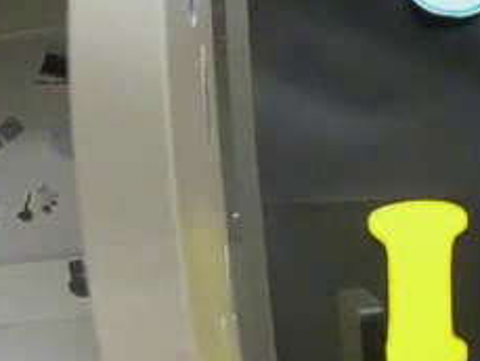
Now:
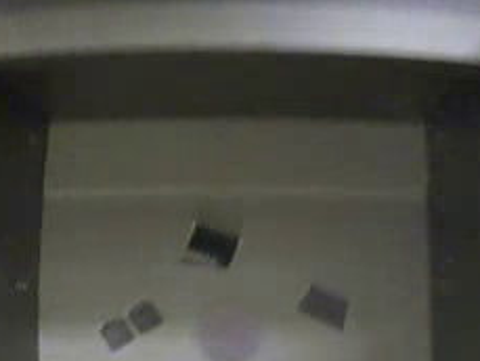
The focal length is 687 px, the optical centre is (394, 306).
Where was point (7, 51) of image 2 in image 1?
out of view
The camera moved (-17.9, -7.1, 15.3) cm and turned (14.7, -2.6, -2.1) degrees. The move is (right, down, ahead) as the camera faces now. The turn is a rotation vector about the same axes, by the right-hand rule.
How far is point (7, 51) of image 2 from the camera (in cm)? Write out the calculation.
Same point in image 1: out of view, so can't triangulate
Depth by eye ≈ 29.4 cm
